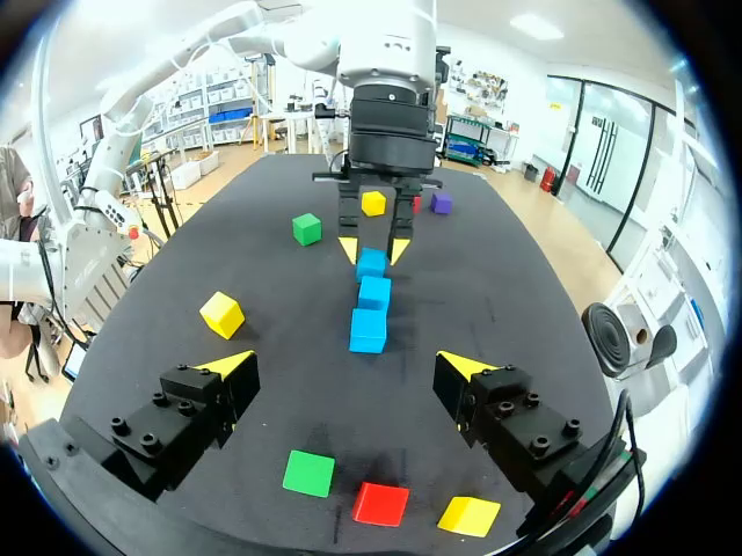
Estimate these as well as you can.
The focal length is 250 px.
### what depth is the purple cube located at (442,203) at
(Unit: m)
about 0.420 meters

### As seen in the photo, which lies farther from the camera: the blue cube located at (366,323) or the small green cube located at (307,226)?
the small green cube

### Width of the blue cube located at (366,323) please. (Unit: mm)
about 29 millimeters

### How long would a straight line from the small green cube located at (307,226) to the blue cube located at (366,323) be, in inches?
about 6.6 inches

